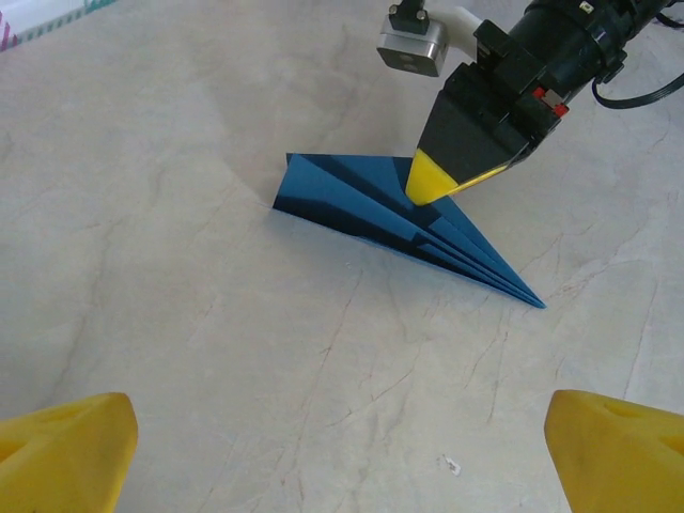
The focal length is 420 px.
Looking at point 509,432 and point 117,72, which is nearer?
point 509,432

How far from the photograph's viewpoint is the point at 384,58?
291mm

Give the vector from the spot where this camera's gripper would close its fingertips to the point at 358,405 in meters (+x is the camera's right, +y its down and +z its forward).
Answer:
(0.012, 0.048, 0.143)

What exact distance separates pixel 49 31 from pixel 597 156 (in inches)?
22.53

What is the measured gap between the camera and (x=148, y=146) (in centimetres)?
35.0

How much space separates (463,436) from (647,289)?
17.5 centimetres

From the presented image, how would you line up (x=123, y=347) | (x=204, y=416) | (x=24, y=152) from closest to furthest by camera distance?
1. (x=204, y=416)
2. (x=123, y=347)
3. (x=24, y=152)

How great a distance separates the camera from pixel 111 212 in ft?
1.012

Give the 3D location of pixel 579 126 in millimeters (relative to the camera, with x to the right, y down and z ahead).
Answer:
(227, -122, 388)

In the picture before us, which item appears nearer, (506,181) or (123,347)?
(123,347)

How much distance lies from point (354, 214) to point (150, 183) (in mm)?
163

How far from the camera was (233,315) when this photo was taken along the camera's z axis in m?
0.264

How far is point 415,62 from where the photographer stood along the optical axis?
278 mm

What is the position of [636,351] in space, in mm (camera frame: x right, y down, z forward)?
(189, 59, 261)

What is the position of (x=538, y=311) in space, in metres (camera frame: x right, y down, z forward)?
(0.133, 0.035, 0.275)

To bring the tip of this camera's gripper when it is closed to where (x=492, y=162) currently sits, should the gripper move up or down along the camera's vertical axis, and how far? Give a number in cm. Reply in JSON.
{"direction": "up", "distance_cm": 9.0}

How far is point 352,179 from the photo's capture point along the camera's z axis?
0.297 meters

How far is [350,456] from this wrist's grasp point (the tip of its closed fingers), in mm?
145

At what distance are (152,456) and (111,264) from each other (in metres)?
0.132

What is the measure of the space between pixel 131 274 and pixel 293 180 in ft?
0.419

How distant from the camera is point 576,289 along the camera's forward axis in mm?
285

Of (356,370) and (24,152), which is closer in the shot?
(356,370)

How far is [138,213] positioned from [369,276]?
17.6 centimetres

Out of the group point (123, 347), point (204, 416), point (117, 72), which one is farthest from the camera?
point (117, 72)

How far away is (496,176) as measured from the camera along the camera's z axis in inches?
13.57

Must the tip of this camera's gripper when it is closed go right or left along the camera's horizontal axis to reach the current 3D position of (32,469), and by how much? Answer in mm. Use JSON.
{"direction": "left", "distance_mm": 48}

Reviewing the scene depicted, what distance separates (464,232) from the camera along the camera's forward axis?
282 millimetres
